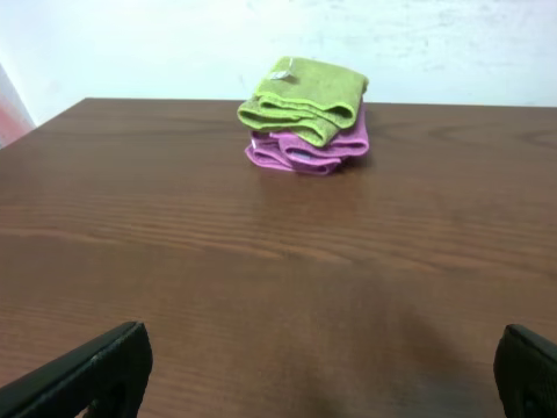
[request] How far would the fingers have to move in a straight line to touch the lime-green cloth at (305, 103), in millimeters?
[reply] 327mm from the fingertips.
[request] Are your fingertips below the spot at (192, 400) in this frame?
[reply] No.
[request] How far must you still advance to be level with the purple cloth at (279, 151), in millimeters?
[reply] Close to 342mm.
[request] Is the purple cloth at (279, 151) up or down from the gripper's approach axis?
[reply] Shift down.
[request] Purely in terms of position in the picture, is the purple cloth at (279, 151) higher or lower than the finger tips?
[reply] In the picture, the purple cloth at (279, 151) appears higher than the finger tips.
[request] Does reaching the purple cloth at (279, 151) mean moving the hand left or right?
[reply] It's left for the purple cloth at (279, 151).
